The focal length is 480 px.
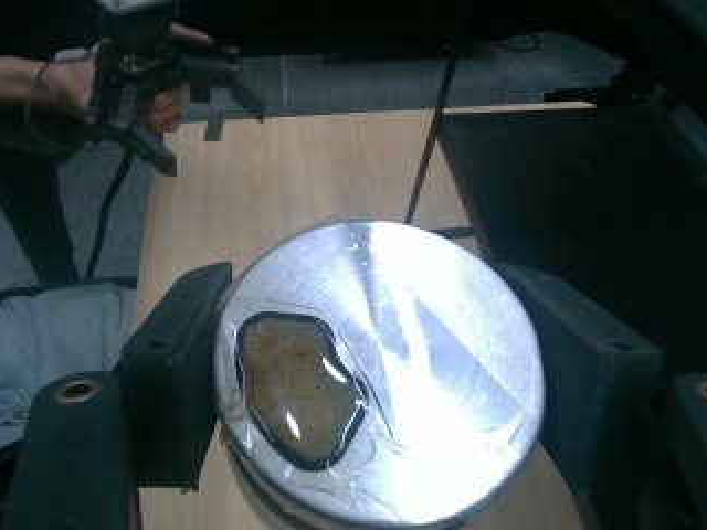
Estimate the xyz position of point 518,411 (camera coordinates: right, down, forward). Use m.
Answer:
(0.026, 0.024, 0.079)

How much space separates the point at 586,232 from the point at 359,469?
0.410 meters

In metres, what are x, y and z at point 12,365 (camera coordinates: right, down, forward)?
(-0.374, 0.110, 0.500)

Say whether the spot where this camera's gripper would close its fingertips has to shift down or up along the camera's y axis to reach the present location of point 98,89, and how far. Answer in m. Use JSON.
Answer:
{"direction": "up", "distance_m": 0.186}

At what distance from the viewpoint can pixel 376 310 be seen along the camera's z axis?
0.281 ft

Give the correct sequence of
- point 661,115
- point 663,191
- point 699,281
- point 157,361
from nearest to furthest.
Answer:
point 157,361, point 699,281, point 663,191, point 661,115

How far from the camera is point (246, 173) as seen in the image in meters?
0.691

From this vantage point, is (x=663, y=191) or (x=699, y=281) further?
(x=663, y=191)

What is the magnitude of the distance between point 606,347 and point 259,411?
54mm

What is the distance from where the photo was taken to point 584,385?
0.077 m

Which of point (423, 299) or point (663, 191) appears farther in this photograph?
point (663, 191)

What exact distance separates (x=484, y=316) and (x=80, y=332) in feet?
1.941

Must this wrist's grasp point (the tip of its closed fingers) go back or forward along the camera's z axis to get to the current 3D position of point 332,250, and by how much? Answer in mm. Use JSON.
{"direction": "back", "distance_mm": 21}

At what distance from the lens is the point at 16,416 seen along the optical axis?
47.2cm

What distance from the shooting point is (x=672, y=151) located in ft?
1.655

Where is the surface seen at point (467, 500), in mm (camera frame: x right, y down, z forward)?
(16, 34, 71)

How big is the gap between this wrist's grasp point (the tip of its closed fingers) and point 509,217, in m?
0.349

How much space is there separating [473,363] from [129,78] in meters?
0.516

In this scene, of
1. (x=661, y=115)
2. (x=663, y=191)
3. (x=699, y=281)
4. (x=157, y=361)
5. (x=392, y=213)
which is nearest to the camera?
(x=157, y=361)

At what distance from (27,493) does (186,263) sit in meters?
0.568

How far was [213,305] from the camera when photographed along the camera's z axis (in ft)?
0.286

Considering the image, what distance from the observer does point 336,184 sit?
0.689m

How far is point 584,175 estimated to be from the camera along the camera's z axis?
0.471 meters

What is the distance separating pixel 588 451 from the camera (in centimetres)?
7.7

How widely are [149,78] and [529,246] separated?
0.412 meters

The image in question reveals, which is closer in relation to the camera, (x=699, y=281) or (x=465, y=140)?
(x=699, y=281)

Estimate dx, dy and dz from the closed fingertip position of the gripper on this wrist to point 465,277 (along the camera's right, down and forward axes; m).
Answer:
(0.019, -0.004, -0.023)
